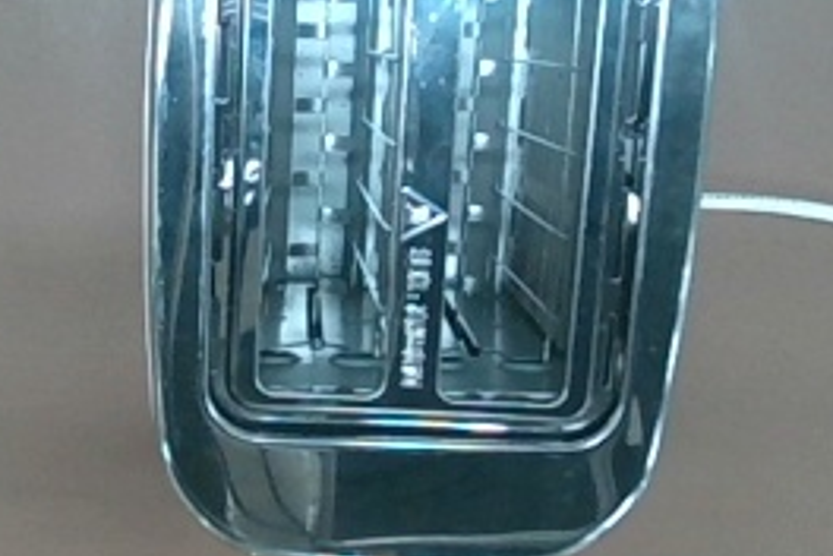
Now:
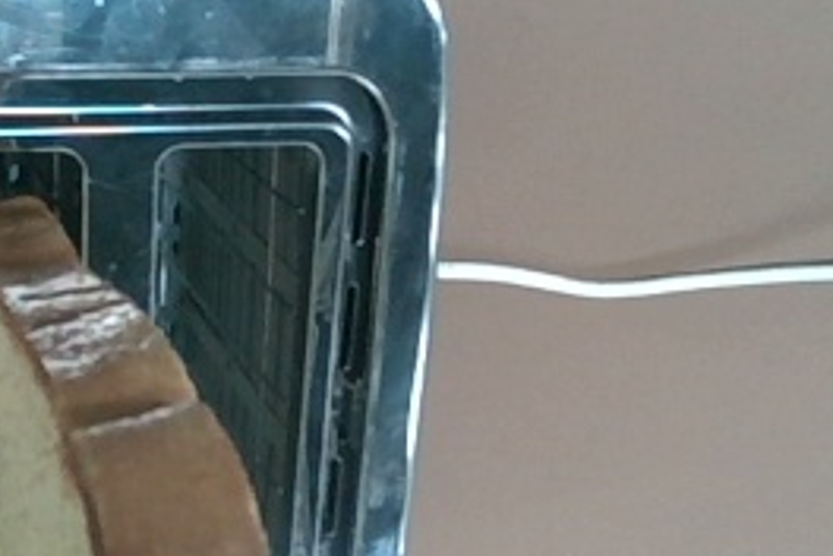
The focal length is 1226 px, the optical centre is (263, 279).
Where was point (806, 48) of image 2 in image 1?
out of view
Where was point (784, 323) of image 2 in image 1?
out of view
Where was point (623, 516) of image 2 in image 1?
out of view
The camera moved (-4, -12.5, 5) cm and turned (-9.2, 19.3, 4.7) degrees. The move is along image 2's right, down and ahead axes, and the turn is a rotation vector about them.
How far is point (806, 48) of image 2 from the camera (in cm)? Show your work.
In image 1: out of view, so can't triangulate
Estimated depth ≈ 52.6 cm
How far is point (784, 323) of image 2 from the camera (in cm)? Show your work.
In image 1: out of view, so can't triangulate
Estimated depth ≈ 57.7 cm
